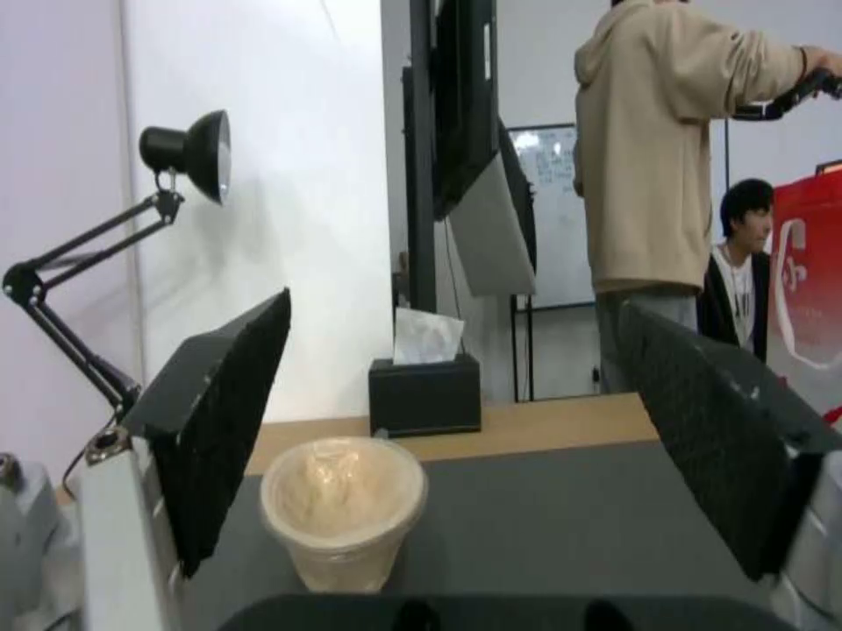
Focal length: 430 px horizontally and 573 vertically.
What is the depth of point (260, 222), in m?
0.897
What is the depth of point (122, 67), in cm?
86.4
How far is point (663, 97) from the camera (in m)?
1.243
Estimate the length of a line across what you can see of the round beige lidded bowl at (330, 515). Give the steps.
True size ≈ 13.5 cm
Edges: (262, 515), (420, 515)
Apparent size = 420 - 262 = 158 px
